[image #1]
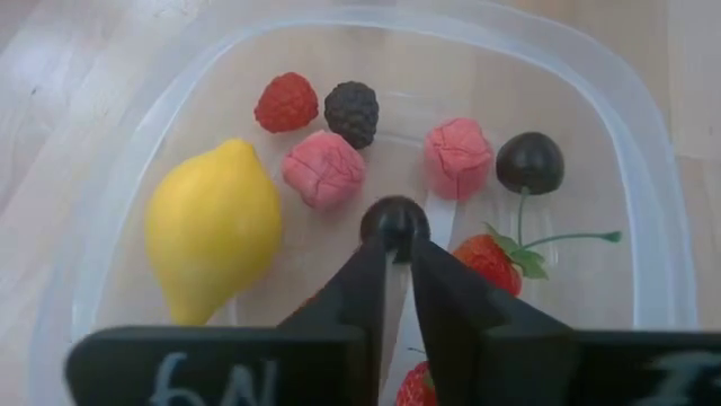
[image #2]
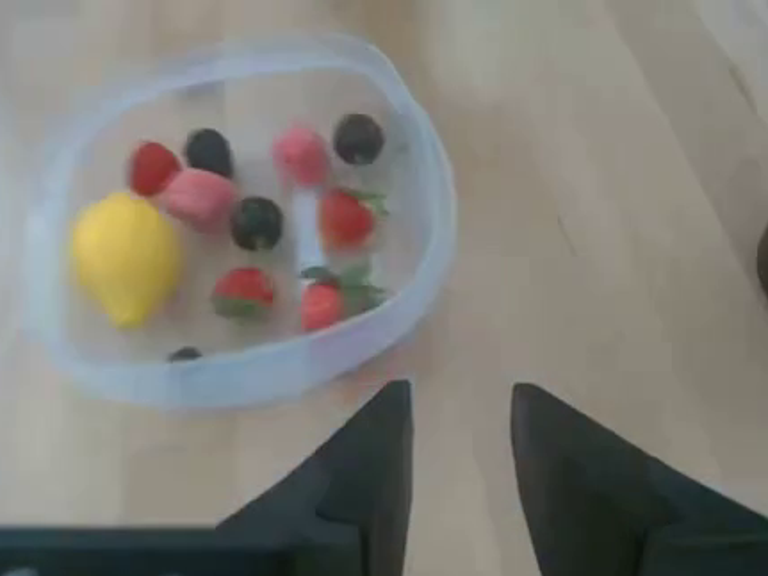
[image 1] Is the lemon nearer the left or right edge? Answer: left
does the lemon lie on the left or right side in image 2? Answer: left
